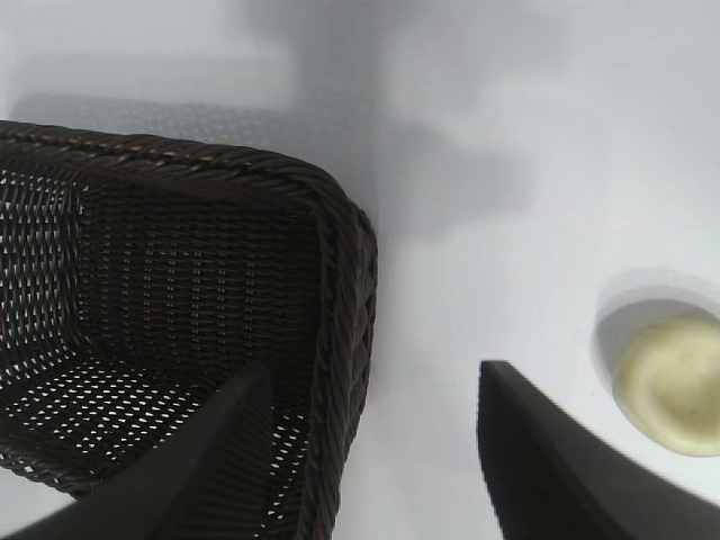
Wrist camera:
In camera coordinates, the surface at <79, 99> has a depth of 41.0 cm.
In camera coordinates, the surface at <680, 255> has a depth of 27.8 cm.
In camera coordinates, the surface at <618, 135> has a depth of 28.6 cm.
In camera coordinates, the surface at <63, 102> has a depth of 41.5 cm.
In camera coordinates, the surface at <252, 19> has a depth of 35.7 cm.
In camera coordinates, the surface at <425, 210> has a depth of 32.2 cm.
